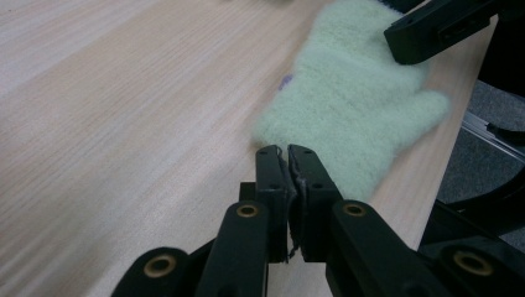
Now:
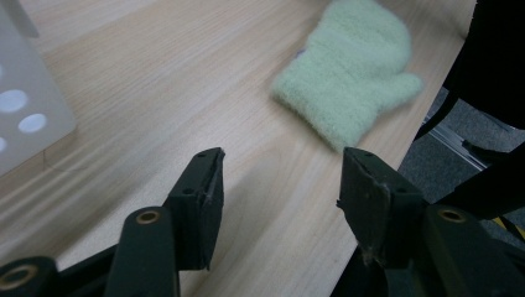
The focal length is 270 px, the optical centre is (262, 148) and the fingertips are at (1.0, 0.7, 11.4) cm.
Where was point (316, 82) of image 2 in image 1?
[307, 123]
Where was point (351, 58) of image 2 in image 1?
[352, 84]
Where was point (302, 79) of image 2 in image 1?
[289, 121]
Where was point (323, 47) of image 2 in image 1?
[315, 72]
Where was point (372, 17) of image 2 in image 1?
[376, 25]
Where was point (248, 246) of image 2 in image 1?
out of view
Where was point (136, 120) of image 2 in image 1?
[76, 202]
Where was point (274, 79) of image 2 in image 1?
[254, 121]
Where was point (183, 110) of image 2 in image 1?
[138, 179]
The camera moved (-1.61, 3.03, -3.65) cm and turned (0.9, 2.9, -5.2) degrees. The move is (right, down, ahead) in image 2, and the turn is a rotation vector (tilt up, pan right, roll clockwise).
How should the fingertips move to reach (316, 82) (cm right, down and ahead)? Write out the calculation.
Same point in image 1: (307, 123)
Lens distortion: small
Without the rotation = (307, 123) rotated by (-0.9, -2.9, 5.2) degrees = (295, 131)
Parallax in y = 131 - 82 = 49 px
Pixels from centre = 131 - 148 = -17 px
Depth = (focal length * move down - pixels from centre * move ahead) / parallax = (270 * 3.03 - (-17) * (-3.65)) / 49 = (818.1 - 62.05) / 49 = 756.05 / 49 = 15.4 cm
Right of the camera = (x - centre x) * depth / focal length = (316 - 262) * 15.4 / 270 = 3.1 cm
Down from the camera = (y - centre y) * depth / focal length = (82 - 148) * 15.4 / 270 = -3.8 cm
From the fingertips = (right, down, depth) - fingertips = (3.1, -3.8, 15.4) - (1.0, 0.7, 11.4) = (2.1, -4.5, 4.0) cm
Between the fingers? no
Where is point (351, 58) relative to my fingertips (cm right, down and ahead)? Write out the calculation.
Same point in image 1: (352, 84)
Lens distortion: small
Without the rotation = (352, 84) rotated by (-0.9, -2.9, 5.2) degrees = (342, 97)
Parallax in y = 97 - 58 = 39 px
Pixels from centre = 97 - 148 = -51 px
Depth = (focal length * move down - pixels from centre * move ahead) / parallax = (270 * 3.03 - (-51) * (-3.65)) / 39 = (818.1 - 186.15) / 39 = 631.95 / 39 = 16.2 cm
Right of the camera = (x - centre x) * depth / focal length = (351 - 262) * 16.2 / 270 = 5.3 cm
Down from the camera = (y - centre y) * depth / focal length = (58 - 148) * 16.2 / 270 = -5.4 cm
From the fingertips = (right, down, depth) - fingertips = (5.3, -5.4, 16.2) - (1.0, 0.7, 11.4) = (4.3, -6.1, 4.8) cm
Between the fingers? no
